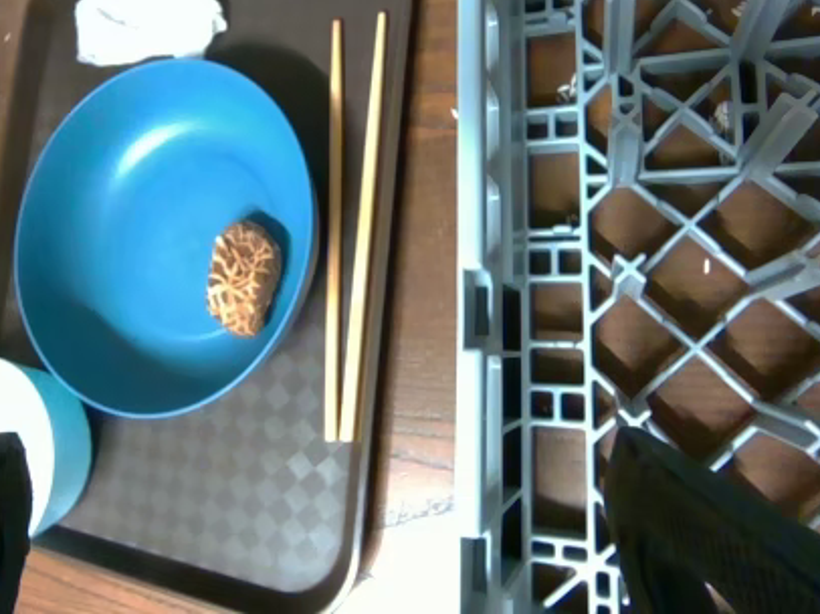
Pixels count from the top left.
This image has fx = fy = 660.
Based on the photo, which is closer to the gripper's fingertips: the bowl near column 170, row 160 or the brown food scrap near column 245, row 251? The brown food scrap.
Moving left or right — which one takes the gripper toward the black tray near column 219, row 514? Left.
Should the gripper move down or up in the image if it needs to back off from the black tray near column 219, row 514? Up.
